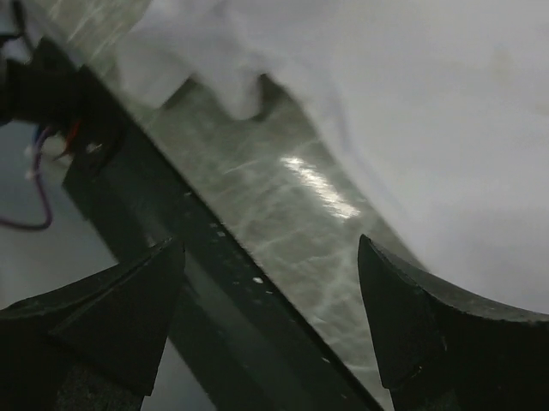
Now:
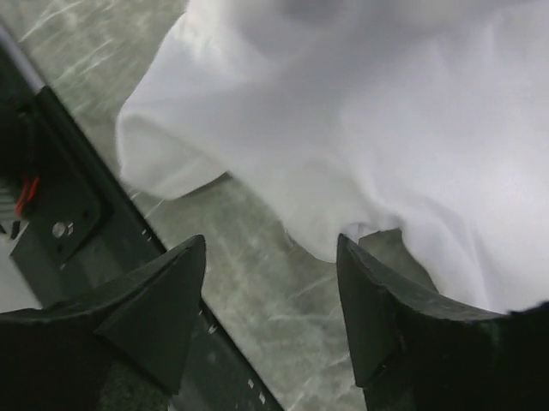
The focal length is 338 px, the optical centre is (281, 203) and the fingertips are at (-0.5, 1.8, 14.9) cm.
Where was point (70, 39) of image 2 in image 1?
[98, 30]
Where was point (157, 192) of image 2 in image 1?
[146, 100]
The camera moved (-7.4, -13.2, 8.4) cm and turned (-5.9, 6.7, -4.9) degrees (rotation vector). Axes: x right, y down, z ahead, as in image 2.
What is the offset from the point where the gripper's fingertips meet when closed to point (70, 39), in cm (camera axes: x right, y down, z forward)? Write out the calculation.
In image 1: (98, 30)
Lens distortion: small
With the camera's turn undone = (98, 30) rotated by (5.9, -6.7, 4.9) degrees = (48, -52)
Shift in y = -52 − 39 = -91 px
Pixels from centre = -52 − 203 = -255 px
Depth = (focal length × move down − pixels from centre × move ahead) / shift = (338 × (-13.2) − (-255) × 8.4) / (-91) = (-4461.6 − (-2142)) / (-91) = -2319.6 / (-91) = 25.5 cm
Right of the camera ≈ -16.1 cm
Down from the camera ≈ -12.6 cm
From the fingertips = (right, down, depth) − fingertips = (-16.1, -12.6, 25.5) − (-0.5, 1.8, 14.9) = (-15.6, -14.4, 10.6) cm
Between the fingers? no
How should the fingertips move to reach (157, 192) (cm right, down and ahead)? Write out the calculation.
In image 1: (146, 100)
Lens distortion: small
With the camera's turn undone = (146, 100) rotated by (5.9, -6.7, 4.9) degrees = (103, 39)
Shift in y = 39 − 192 = -153 px
Pixels from centre = 39 − 203 = -164 px
Depth = (focal length × move down − pixels from centre × move ahead) / shift = (338 × (-13.2) − (-164) × 8.4) / (-153) = (-4461.6 − (-1377.6)) / (-153) = -3084 / (-153) = 20.2 cm
Right of the camera = (x − centre x) × depth / focal length = (157 − 281) × 20.2 / 338 = -7.4 cm
Down from the camera = (y − centre y) × depth / focal length = (192 − 203) × 20.2 / 338 = -0.7 cm
From the fingertips = (right, down, depth) − fingertips = (-7.4, -0.7, 20.2) − (-0.5, 1.8, 14.9) = (-6.9, -2.5, 5.3) cm
Between the fingers? no
